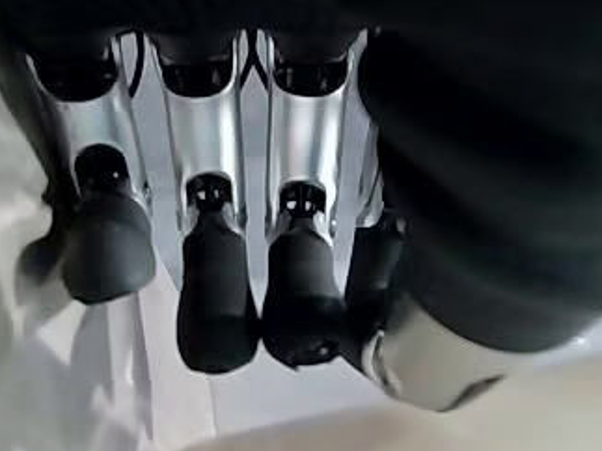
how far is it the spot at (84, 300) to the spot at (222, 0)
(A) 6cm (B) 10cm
(A) 6cm
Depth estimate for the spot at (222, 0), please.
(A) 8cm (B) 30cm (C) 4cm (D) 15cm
(A) 8cm
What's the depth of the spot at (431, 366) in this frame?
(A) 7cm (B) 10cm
(B) 10cm
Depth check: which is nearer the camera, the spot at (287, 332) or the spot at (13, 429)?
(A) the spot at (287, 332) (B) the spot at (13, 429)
(B) the spot at (13, 429)
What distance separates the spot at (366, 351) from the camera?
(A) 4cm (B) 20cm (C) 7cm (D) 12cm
(D) 12cm
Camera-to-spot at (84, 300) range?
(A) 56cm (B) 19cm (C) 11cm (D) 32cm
(C) 11cm
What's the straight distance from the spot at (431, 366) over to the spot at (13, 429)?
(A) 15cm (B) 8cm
(B) 8cm
